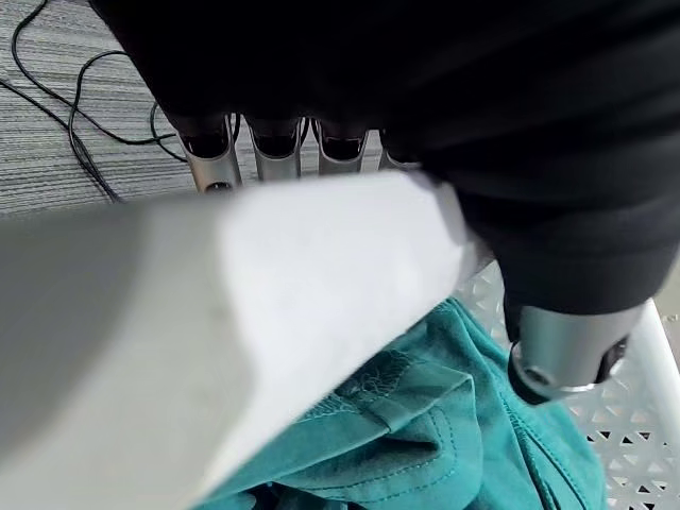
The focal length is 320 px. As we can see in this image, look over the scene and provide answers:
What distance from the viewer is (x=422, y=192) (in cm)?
6.6

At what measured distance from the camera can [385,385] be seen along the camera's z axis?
12.6cm

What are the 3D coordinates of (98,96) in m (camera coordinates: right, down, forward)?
(-0.430, -0.293, 0.551)

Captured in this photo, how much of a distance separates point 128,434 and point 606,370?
9.9 cm

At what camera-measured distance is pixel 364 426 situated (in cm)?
11.3

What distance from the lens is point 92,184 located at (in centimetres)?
51.4

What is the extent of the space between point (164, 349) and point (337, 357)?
2.9cm

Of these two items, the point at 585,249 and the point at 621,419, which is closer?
the point at 585,249

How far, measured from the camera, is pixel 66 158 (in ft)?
1.639

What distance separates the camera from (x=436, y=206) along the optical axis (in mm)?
69

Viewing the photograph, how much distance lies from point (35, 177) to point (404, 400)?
0.621 m

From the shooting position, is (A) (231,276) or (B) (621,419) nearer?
(A) (231,276)

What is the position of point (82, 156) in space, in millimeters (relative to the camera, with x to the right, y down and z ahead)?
(-426, -176, 514)

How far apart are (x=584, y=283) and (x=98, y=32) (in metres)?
0.836

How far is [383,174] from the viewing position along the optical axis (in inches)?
2.43

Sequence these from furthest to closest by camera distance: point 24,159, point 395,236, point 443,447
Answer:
point 24,159, point 443,447, point 395,236

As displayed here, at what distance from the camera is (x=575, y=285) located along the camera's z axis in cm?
6.4

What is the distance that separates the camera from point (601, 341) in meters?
0.073

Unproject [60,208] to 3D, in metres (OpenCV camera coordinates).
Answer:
(-0.429, -0.086, 0.478)

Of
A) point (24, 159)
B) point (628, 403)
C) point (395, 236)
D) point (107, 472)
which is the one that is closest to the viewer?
point (107, 472)

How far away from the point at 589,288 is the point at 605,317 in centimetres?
1.1

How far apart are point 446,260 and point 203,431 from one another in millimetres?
56

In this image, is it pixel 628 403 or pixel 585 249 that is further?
pixel 628 403
